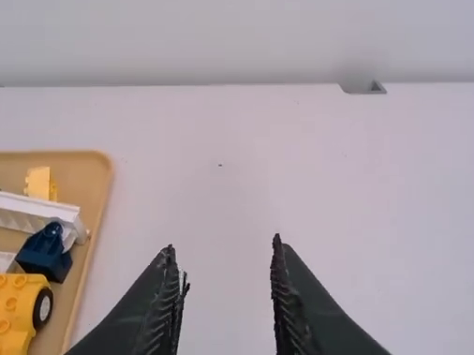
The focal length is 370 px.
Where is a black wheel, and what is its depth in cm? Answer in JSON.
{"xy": [44, 303], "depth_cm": 27.1}
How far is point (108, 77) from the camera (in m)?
0.567
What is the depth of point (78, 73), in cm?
56.1
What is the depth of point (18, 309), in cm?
25.2
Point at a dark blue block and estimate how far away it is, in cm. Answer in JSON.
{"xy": [39, 256], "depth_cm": 28.5}
